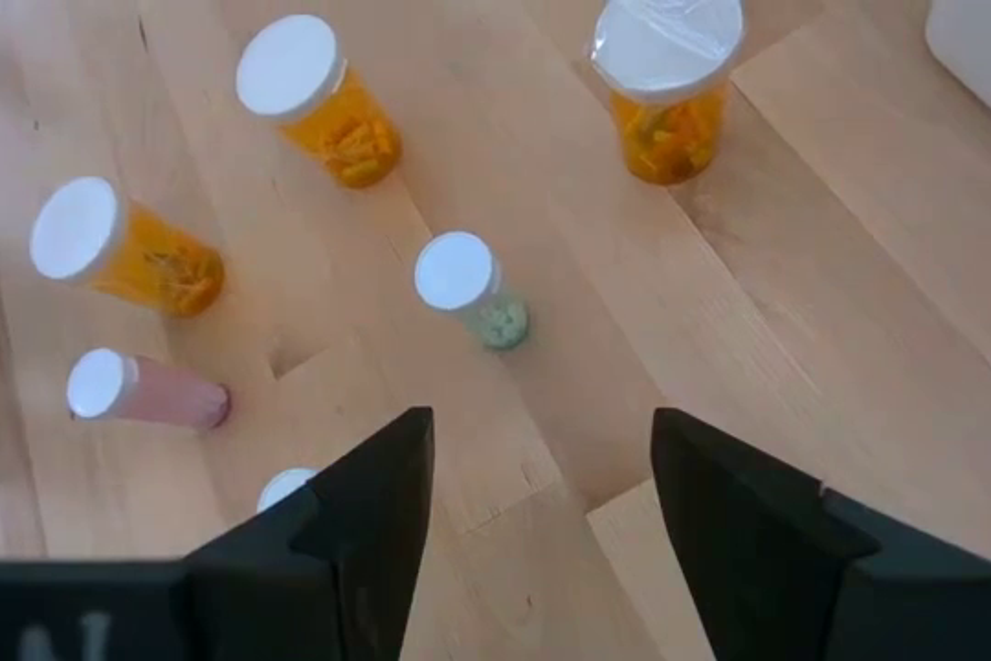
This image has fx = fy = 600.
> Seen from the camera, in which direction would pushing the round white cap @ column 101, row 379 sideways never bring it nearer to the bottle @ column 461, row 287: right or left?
Left.
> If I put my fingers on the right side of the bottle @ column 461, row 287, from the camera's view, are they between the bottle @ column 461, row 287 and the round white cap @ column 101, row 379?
No.
